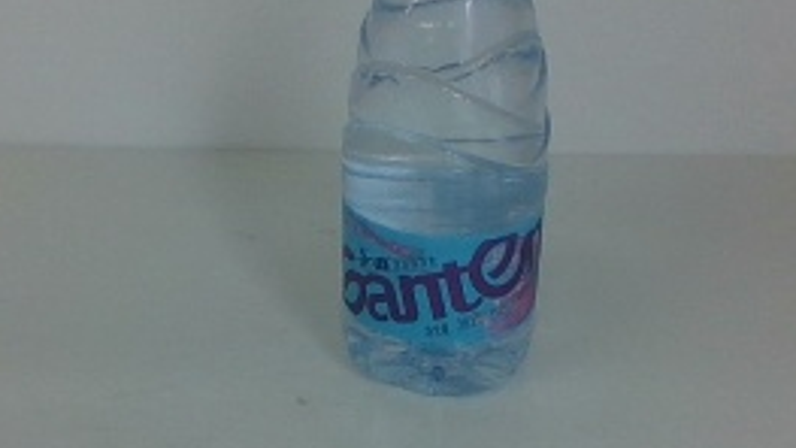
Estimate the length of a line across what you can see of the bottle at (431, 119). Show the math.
Real size ≈ 6.1 cm
Edge pixels: (350, 115), (547, 125)
Size in pixels = √((547 − 350)² + (125 − 115)²) = 197 px
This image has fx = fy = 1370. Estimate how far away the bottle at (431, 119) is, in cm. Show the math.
Distance from the camera = focal length × real size / size in pixels = 1370 × 6.1 / 197 = 42.4 cm
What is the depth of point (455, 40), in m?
0.398
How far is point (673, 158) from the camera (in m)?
0.644
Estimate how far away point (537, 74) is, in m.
0.419
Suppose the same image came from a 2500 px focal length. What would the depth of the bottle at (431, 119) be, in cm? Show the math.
Distance from the camera = focal length × real size / size in pixels = 2500 × 6.1 / 197 = 77.4 cm
